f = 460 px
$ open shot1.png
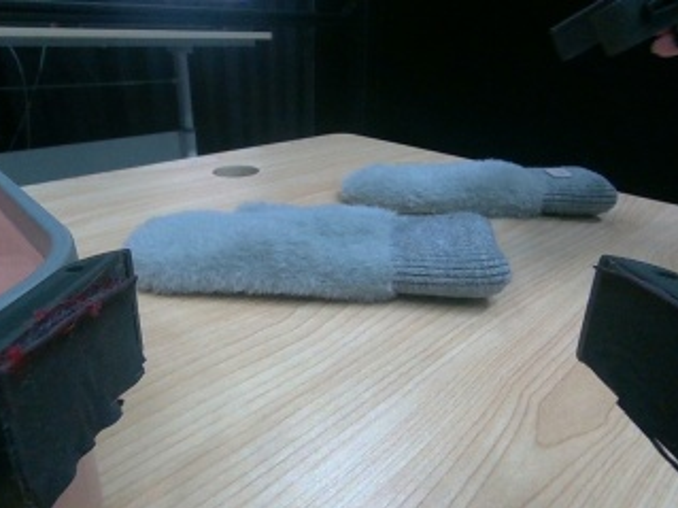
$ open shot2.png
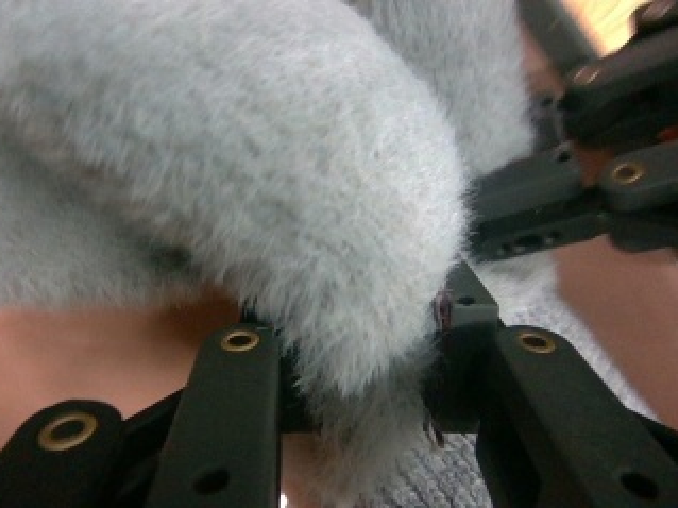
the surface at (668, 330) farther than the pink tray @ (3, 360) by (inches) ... 3.7
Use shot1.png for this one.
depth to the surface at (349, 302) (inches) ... 10.2
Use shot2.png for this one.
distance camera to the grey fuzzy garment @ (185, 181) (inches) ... 3.2
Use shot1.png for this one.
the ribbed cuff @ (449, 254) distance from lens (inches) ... 9.7
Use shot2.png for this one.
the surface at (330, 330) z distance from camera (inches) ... 3.2
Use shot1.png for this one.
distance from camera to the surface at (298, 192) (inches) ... 17.2
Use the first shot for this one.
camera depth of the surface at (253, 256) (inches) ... 10.0
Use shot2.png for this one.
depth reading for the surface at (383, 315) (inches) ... 3.3
